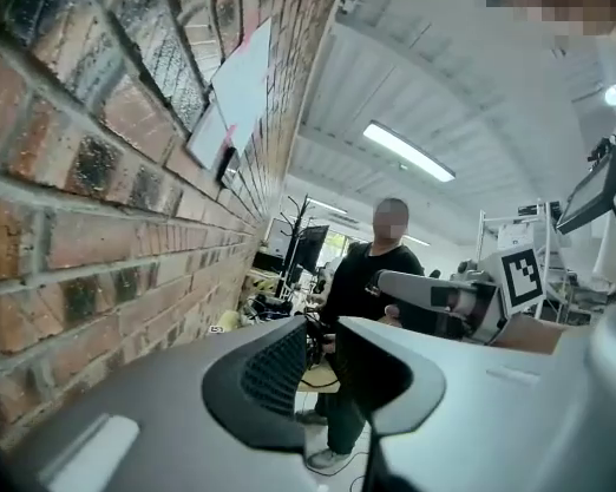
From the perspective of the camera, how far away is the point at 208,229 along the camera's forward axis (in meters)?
0.43

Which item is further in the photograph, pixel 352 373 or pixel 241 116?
pixel 241 116

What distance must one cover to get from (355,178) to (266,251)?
222.5 cm

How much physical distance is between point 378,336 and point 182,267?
402 mm

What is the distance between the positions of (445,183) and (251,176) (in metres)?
3.05

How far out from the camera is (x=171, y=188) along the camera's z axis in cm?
21.9

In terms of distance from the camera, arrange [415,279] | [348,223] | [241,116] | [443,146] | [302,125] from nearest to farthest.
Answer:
[415,279]
[241,116]
[443,146]
[302,125]
[348,223]

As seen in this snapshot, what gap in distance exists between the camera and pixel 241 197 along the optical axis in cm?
66.4

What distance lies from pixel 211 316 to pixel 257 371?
2.721 feet

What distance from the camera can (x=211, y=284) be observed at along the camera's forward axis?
619 millimetres

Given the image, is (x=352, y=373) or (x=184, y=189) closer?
(x=352, y=373)

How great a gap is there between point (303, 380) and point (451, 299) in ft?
2.45

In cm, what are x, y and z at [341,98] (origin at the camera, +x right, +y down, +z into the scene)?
(34.3, -157.1, 151.9)

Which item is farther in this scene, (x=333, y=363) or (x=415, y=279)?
(x=333, y=363)

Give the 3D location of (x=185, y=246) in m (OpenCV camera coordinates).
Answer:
(-0.252, 0.003, 0.331)

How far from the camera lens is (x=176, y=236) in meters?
0.28

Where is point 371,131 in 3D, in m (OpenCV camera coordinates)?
(0.578, -1.058, 1.396)

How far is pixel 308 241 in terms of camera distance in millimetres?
2700

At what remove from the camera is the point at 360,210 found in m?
3.99

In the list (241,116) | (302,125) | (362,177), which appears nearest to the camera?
(241,116)

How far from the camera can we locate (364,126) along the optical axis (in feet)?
6.07

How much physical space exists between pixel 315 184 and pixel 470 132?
2906 millimetres

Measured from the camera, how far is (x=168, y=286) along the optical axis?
295 mm
